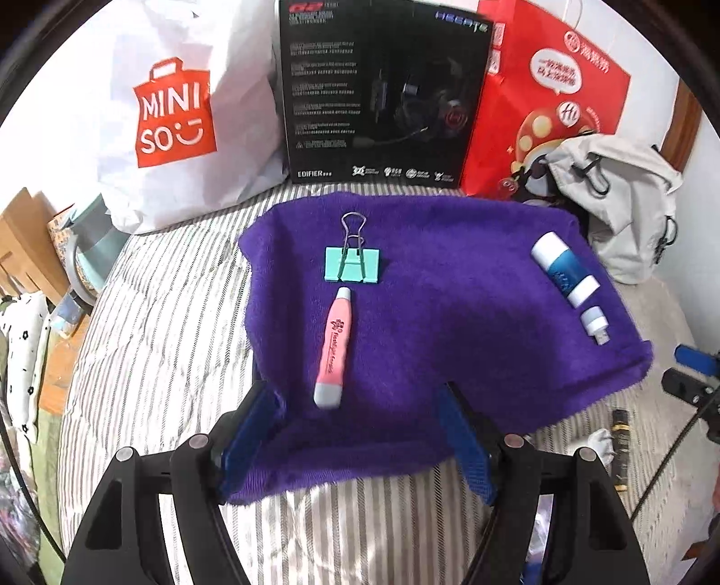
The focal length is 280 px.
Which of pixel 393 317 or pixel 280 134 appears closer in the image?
pixel 393 317

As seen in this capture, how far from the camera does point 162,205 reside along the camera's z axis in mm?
234

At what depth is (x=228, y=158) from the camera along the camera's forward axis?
23.0 centimetres

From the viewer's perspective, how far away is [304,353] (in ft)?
0.60

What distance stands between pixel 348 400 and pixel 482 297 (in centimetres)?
14.0

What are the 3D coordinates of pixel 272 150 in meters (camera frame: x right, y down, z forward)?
(-0.097, -0.162, 0.274)

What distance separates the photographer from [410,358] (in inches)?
7.30

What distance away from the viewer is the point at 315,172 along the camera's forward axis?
30.8cm

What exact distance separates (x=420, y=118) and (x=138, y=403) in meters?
0.38

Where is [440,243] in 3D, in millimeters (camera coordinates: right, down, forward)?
(77, -47, 256)

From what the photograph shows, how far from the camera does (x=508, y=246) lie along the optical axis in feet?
0.86

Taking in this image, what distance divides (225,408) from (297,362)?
2.42 inches

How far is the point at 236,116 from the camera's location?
201 millimetres

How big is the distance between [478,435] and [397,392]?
101mm

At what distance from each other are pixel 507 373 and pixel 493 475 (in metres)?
0.14

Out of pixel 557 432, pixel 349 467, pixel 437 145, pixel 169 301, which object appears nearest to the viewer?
pixel 349 467

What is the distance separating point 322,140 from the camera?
276mm

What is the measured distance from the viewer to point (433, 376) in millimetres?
178

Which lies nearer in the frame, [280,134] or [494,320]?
[494,320]

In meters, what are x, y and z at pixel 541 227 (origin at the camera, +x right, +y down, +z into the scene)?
(0.210, -0.079, 0.266)

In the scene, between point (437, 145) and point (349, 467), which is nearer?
point (349, 467)

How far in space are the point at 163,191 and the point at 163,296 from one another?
0.11 meters

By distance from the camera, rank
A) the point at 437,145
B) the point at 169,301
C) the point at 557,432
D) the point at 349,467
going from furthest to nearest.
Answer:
1. the point at 437,145
2. the point at 169,301
3. the point at 557,432
4. the point at 349,467
